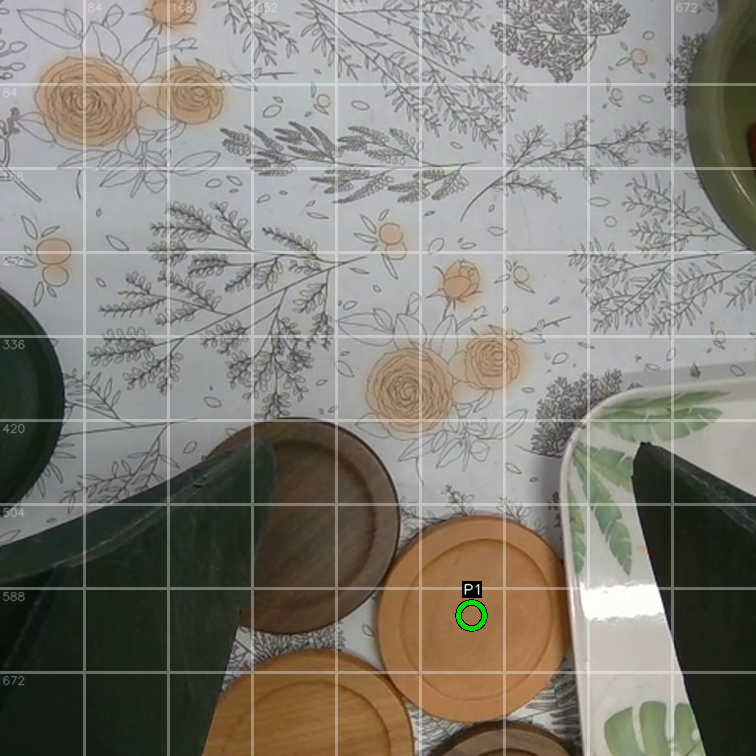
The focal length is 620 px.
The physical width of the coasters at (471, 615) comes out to 85mm.
